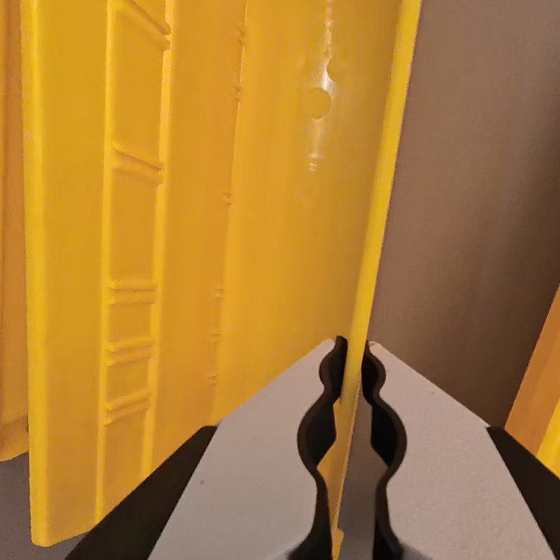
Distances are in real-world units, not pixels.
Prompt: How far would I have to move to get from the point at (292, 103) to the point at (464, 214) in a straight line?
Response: approx. 9.4cm

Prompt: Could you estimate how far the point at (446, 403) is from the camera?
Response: approx. 9.3cm

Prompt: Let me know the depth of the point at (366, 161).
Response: approx. 21.6cm

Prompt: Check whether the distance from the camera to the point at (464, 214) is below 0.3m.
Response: yes

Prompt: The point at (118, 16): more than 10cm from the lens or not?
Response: yes

